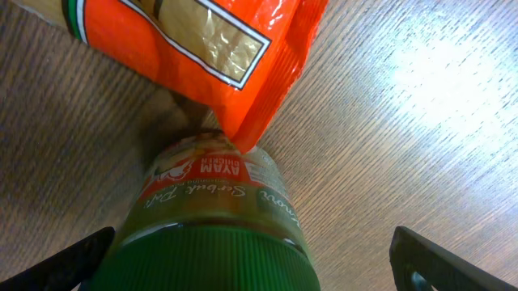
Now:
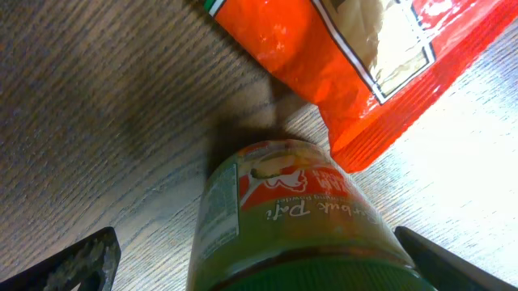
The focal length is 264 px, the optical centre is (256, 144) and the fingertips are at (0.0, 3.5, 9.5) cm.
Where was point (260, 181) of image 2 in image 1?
[156, 176]
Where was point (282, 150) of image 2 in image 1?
[188, 145]
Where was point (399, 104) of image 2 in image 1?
[268, 84]
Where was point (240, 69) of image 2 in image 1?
[141, 83]
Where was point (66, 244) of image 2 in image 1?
[58, 248]
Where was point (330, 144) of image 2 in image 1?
[224, 131]
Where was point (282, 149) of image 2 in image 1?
[188, 144]
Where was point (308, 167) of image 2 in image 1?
[200, 156]
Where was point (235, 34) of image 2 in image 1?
[111, 56]
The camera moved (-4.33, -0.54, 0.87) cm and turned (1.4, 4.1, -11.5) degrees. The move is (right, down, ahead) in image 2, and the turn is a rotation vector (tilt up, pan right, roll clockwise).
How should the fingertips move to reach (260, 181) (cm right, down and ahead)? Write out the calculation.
Match in image 1: (156, 176)
Lens distortion: small
Corrected for the turn = (156, 176) rotated by (-1.4, -4.1, 11.5) degrees = (128, 160)
Shift in x = 128 - 260 = -132 px
Pixels from centre = 128 - 256 = -128 px
Depth = (focal length · move right - pixels from centre · move ahead) / shift = (264 · (-4.33) - (-128) · 0.87) / (-132) = (-1143.12 - (-111.36)) / (-132) = -1031.76 / (-132) = 7.8 cm
Right of the camera = (x - centre x) · depth / focal length = (260 - 256) · 7.8 / 264 = 0.1 cm
Down from the camera = (y - centre y) · depth / focal length = (181 - 144) · 7.8 / 264 = 1.1 cm
From the fingertips = (right, down, depth) - fingertips = (0.1, 1.1, 7.8) - (0.0, 3.5, 9.5) = (0.1, -2.4, -1.7) cm
Would the fingertips close on that exact spot? no
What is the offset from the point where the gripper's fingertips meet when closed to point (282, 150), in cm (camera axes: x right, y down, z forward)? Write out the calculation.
Match in image 1: (188, 145)
Lens distortion: small
Corrected for the turn = (188, 145) rotated by (-1.4, -4.1, 11.5) degrees = (168, 136)
Shift in x = 168 - 282 = -114 px
Pixels from centre = 168 - 256 = -88 px
Depth = (focal length · move right - pixels from centre · move ahead) / shift = (264 · (-4.33) - (-88) · 0.87) / (-114) = (-1143.12 - (-76.56)) / (-114) = -1066.56 / (-114) = 9.4 cm
Right of the camera = (x - centre x) · depth / focal length = (282 - 256) · 9.4 / 264 = 0.9 cm
Down from the camera = (y - centre y) · depth / focal length = (150 - 144) · 9.4 / 264 = 0.2 cm
From the fingertips = (right, down, depth) - fingertips = (0.9, 0.2, 9.4) - (0.0, 3.5, 9.5) = (0.9, -3.3, -0.1) cm
Would the fingertips close on that exact spot? no
